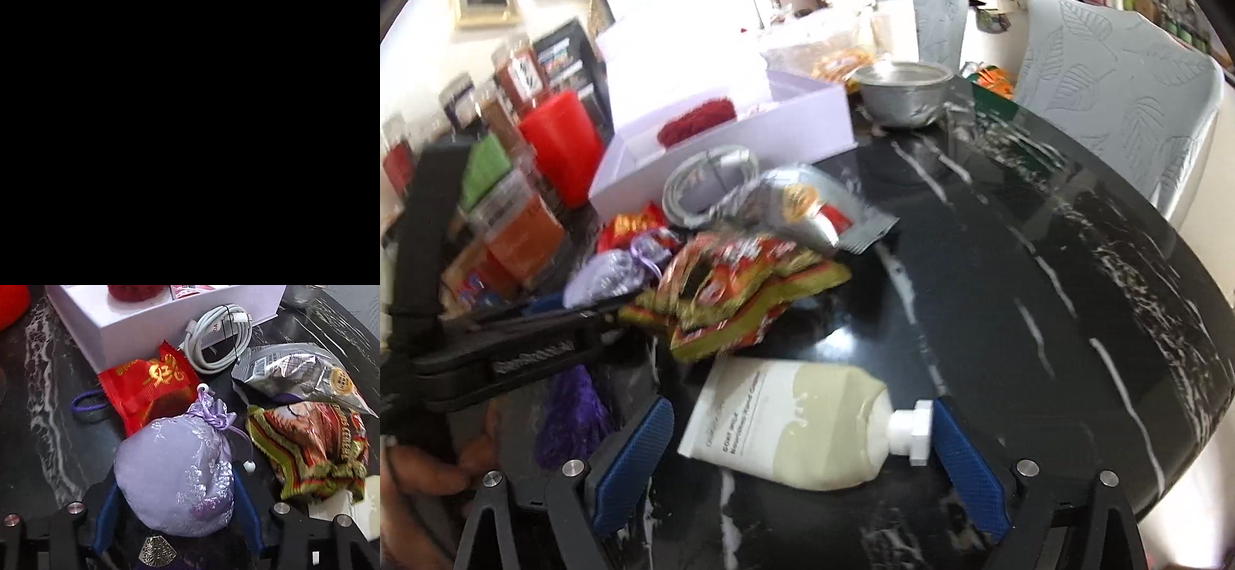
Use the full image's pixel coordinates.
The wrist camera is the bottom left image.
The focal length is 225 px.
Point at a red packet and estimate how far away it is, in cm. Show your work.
Position in the image: (151, 385)
Opposite edges: (112, 406), (192, 368)
Span in pixels = √((192 - 112)² + (406 - 368)²) = 89 px
Actual span ≈ 5.6 cm
Distance = focal length · actual span / span in pixels = 225 · 5.6 / 89 = 14.2 cm
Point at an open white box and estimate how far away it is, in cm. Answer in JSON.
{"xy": [140, 330], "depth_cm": 13.7}
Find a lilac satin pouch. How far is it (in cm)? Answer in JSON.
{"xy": [181, 480], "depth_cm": 9.2}
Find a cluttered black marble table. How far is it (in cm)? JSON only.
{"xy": [38, 451], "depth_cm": 13.2}
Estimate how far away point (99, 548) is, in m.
0.06
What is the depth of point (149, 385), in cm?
13.1
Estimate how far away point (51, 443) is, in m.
0.14
